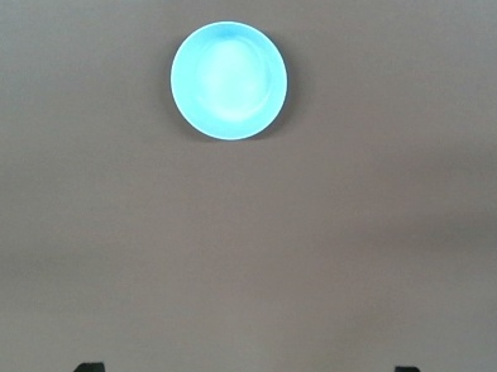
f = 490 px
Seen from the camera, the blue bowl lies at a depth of 546 millimetres.
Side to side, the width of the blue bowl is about 122 millimetres.
